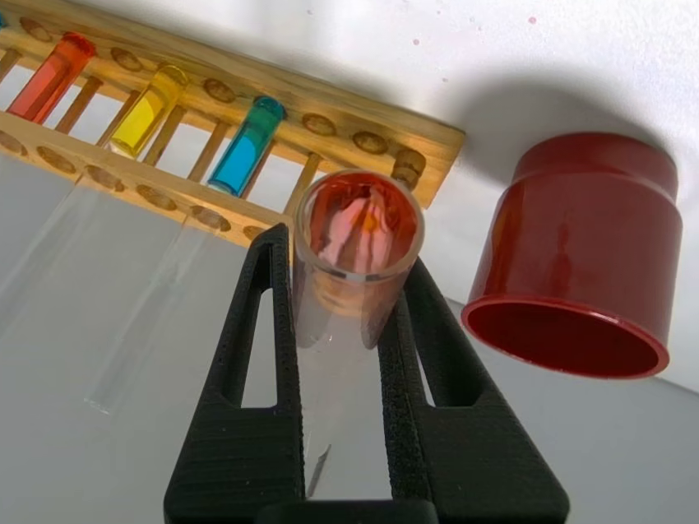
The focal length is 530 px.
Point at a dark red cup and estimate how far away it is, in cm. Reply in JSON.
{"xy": [580, 250], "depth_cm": 20.7}
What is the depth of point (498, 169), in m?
0.282
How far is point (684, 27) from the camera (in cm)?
17.9
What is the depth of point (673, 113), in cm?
21.1
